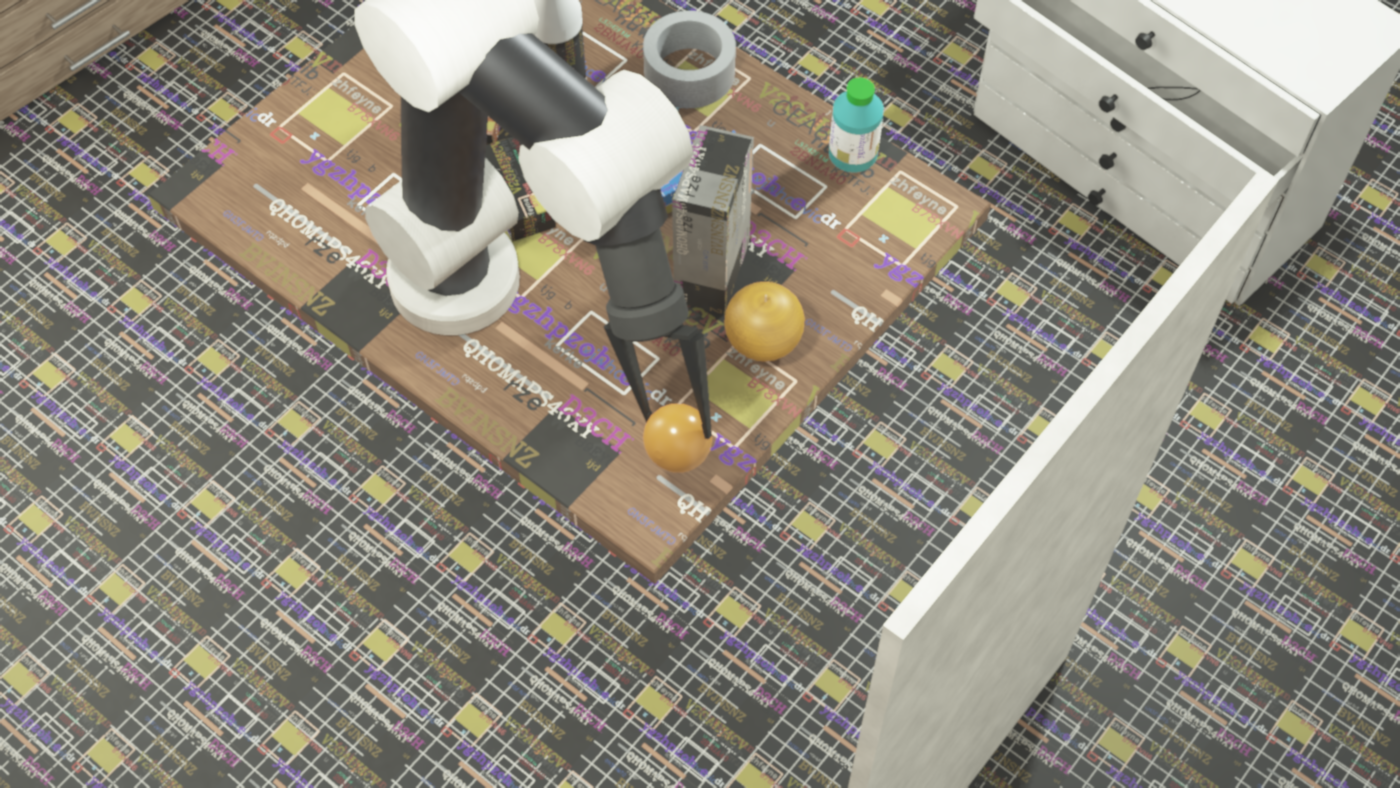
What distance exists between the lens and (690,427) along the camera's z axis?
1760 millimetres

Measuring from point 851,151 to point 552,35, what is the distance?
35.5 centimetres

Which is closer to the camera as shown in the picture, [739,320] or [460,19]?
[460,19]

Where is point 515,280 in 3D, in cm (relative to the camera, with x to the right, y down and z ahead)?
(-19.8, -12.2, 196.5)

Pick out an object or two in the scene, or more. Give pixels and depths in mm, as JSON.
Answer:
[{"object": "box", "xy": [712, 217], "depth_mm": 1831}]

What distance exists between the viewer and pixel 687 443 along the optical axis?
1.76 metres

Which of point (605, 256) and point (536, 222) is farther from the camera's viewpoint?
point (536, 222)

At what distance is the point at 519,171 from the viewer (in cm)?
202.7

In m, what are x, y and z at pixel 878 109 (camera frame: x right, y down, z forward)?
(0.196, -0.312, 2.011)

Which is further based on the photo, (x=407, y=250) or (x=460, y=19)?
(x=407, y=250)

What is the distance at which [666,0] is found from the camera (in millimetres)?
3408

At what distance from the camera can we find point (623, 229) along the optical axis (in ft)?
5.39

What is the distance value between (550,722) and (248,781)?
0.44 m

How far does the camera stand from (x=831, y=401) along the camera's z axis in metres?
2.96

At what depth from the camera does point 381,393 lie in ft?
9.73

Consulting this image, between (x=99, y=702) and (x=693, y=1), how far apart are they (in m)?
1.63

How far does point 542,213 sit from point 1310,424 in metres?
1.51

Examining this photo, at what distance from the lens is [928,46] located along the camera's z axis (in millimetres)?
3351
